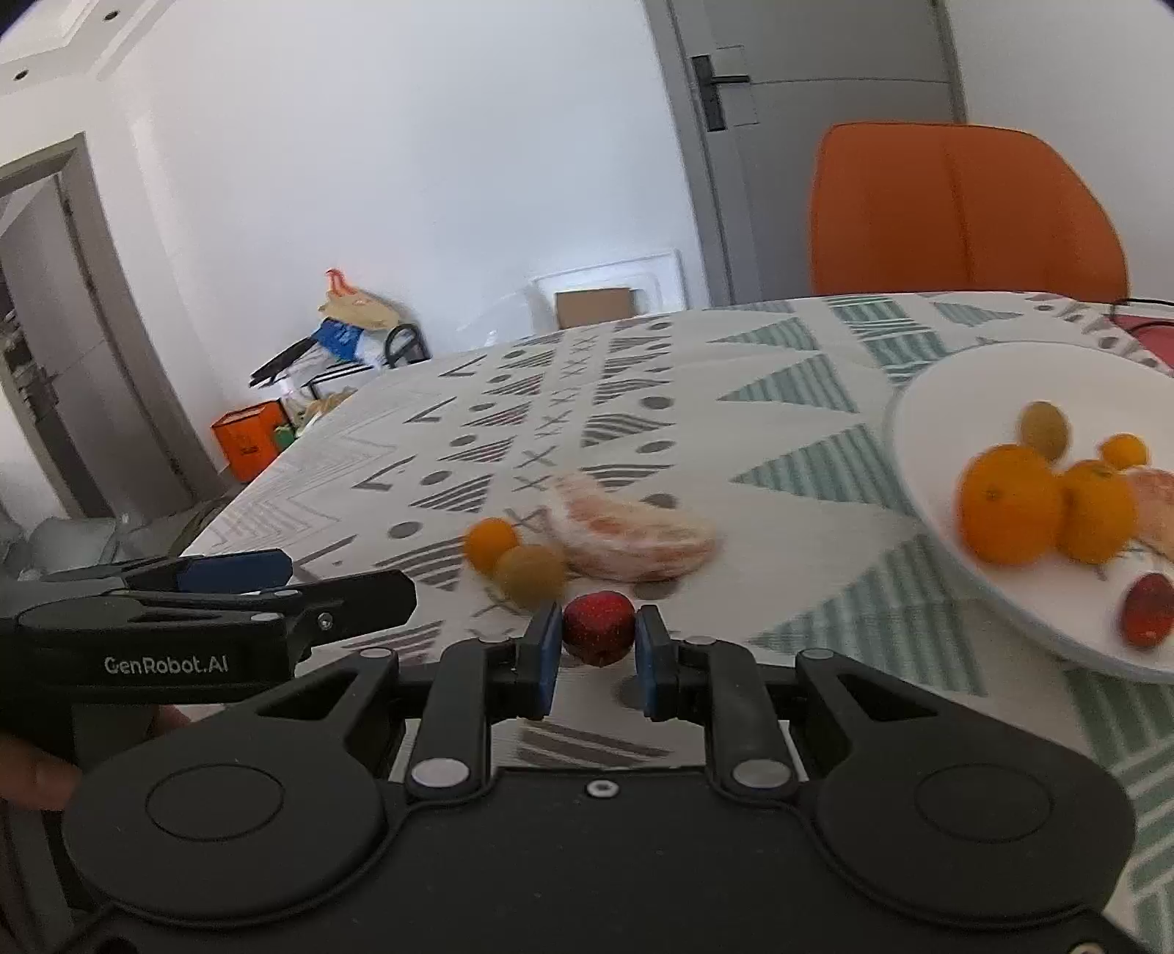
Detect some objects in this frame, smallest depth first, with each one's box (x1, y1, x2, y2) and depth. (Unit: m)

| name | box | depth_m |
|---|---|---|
| small orange fruit | [957, 445, 1064, 566] | 0.139 |
| peeled citrus segment | [544, 473, 718, 581] | 0.208 |
| small orange fruit | [464, 518, 520, 575] | 0.222 |
| orange chair | [810, 123, 1129, 302] | 0.539 |
| gray door | [671, 0, 959, 303] | 1.155 |
| brown cardboard box | [555, 288, 635, 329] | 1.637 |
| orange box | [211, 401, 289, 483] | 2.071 |

